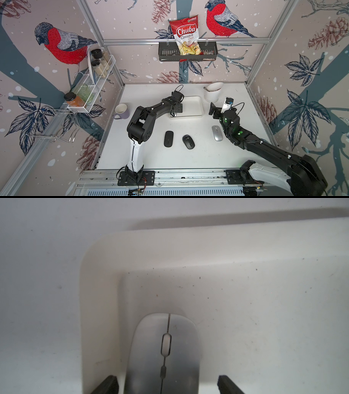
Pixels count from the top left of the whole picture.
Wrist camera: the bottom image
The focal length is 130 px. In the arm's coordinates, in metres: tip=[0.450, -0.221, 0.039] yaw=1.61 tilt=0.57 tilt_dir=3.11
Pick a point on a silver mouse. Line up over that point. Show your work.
Silver mouse: pixel (162, 365)
Going straight down, the gripper lands at: (169, 379)
Error right in the picture ≈ -0.005 m
Error up in the picture ≈ 0.010 m
Picture right, in the arm's axes = (cos(yaw), sin(yaw)) = (cos(1.61), sin(1.61)) = (-0.039, 0.999)
Picture up, in the arm's axes = (-sin(yaw), cos(yaw)) = (-0.999, -0.039)
Move = error right * picture right + error up * picture up = -0.005 * (-0.039, 0.999) + 0.010 * (-0.999, -0.039) = (-0.010, -0.005) m
Goal = tip + move = (0.450, -0.221) + (-0.010, -0.005) = (0.440, -0.226) m
Distance to move = sqrt((-0.010)^2 + (-0.005)^2) = 0.011 m
Lined up already (within 0.02 m)? 0.011 < 0.02, so yes
